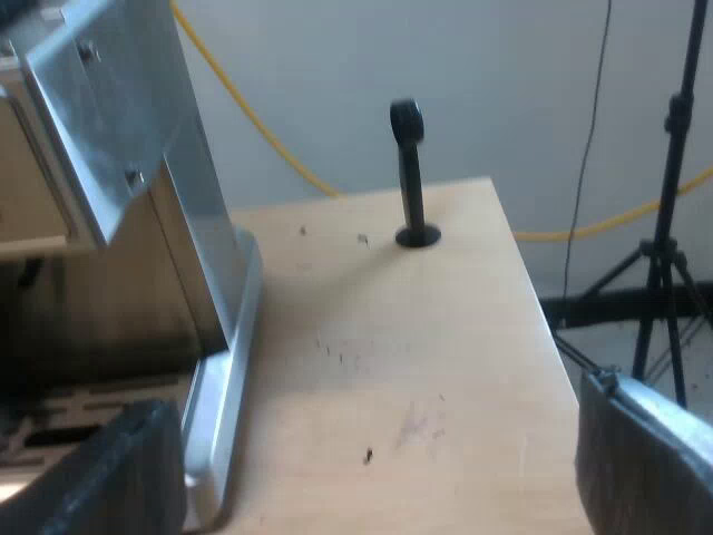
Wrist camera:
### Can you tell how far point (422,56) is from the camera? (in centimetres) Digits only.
118.0

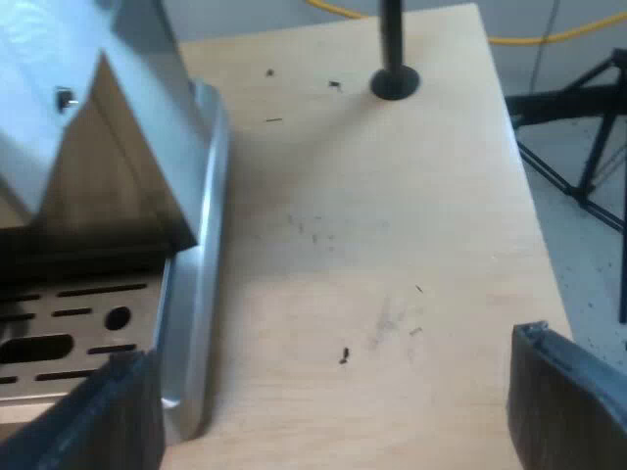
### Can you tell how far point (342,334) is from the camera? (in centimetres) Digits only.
45.3

